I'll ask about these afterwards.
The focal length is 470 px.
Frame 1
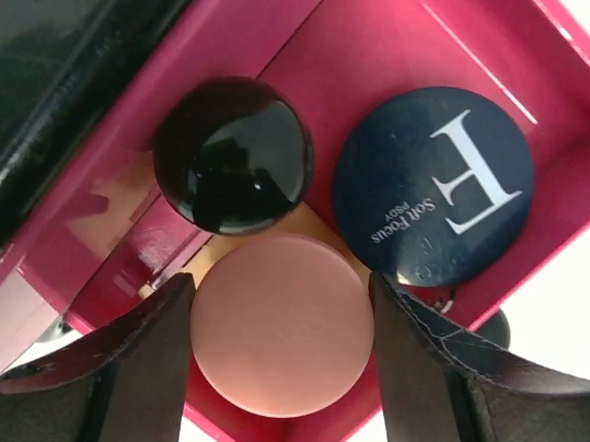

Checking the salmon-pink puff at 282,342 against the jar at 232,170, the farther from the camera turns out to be the salmon-pink puff.
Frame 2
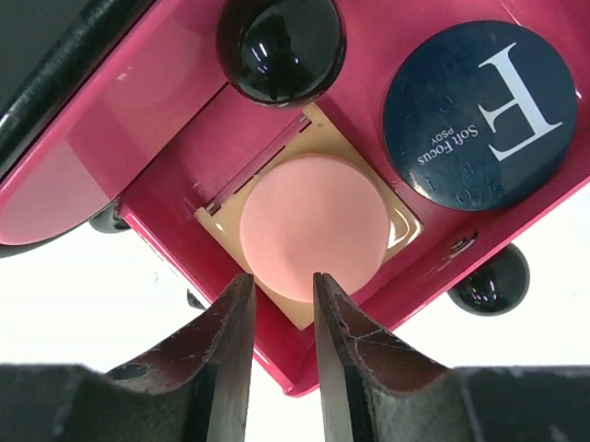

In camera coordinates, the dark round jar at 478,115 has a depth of 16 centimetres.
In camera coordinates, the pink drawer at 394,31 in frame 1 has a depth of 16 centimetres.
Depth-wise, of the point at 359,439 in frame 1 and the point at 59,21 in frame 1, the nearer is the point at 59,21 in frame 1.
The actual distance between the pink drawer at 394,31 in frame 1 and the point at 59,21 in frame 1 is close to 12 centimetres.
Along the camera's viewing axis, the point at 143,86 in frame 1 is 6 centimetres out.
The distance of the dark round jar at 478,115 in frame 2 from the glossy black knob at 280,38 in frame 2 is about 9 centimetres.
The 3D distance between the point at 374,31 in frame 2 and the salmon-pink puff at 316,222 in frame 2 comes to 8 centimetres.
